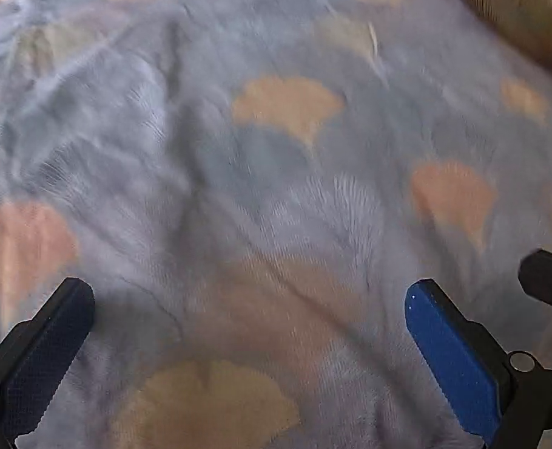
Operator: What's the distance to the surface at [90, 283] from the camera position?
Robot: 0.115 m
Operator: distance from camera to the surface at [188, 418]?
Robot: 0.101 m
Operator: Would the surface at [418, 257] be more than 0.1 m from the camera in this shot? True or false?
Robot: True
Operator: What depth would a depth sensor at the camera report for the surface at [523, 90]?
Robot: 0.234 m
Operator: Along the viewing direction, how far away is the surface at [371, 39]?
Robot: 0.223 m
